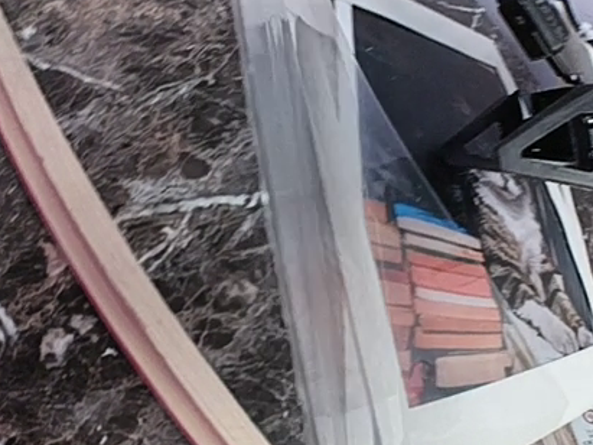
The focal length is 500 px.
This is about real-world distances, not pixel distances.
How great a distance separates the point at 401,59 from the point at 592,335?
0.963 feet

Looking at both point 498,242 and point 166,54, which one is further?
point 498,242

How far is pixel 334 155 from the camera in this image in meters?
0.298

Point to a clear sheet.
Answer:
(297, 168)

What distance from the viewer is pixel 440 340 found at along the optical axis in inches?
11.06

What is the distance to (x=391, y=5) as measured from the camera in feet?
1.386

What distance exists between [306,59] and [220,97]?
8.1cm

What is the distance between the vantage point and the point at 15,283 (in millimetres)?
176

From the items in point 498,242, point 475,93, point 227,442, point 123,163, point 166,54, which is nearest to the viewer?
point 227,442

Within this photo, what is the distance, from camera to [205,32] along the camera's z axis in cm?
28.8

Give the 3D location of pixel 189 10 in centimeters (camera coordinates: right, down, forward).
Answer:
(-6.8, -13.2, 28.8)

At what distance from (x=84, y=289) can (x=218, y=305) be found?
61mm

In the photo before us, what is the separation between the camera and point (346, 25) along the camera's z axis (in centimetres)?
36.7

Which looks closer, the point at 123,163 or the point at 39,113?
the point at 39,113

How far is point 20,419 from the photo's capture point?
156mm

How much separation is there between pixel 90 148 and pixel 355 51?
0.218 m

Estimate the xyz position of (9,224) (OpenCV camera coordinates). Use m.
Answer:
(-0.120, 0.001, 0.184)

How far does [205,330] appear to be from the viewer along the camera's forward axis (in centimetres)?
21.3
